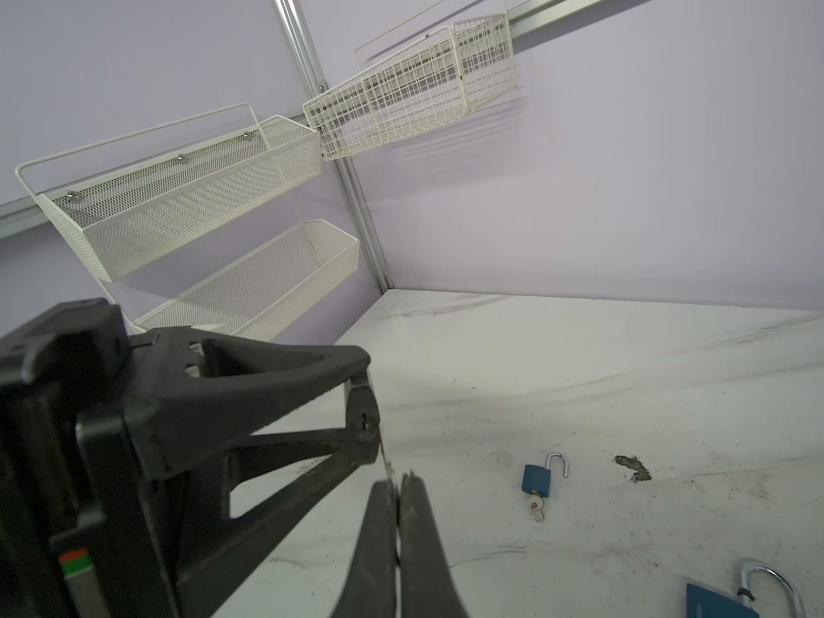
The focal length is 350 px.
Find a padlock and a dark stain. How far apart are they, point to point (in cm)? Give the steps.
Padlock: at (535, 483), depth ≈ 34.6 cm
Dark stain: at (628, 462), depth ≈ 34.3 cm
Offset across the image ≈ 9.3 cm
Depth offset = 34.6 − 34.3 = 0.3 cm
Straight-line distance = √(offset across the image² + depth offset²) = √(9.3² + 0.3²) = 9.3 cm
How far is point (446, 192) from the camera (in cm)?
65.8
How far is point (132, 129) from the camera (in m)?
0.474
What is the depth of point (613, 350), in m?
0.463
